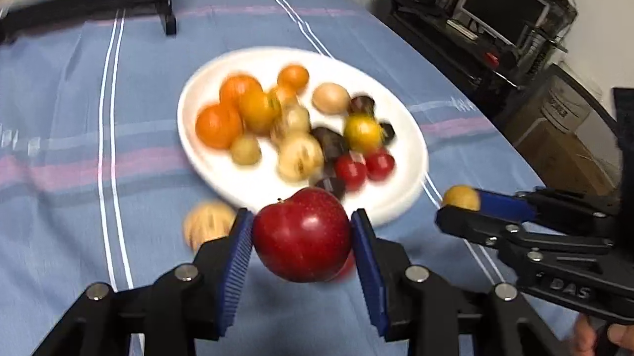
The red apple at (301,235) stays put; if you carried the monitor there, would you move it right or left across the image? left
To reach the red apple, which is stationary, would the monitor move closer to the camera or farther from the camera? closer
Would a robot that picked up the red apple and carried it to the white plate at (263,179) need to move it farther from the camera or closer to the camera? farther
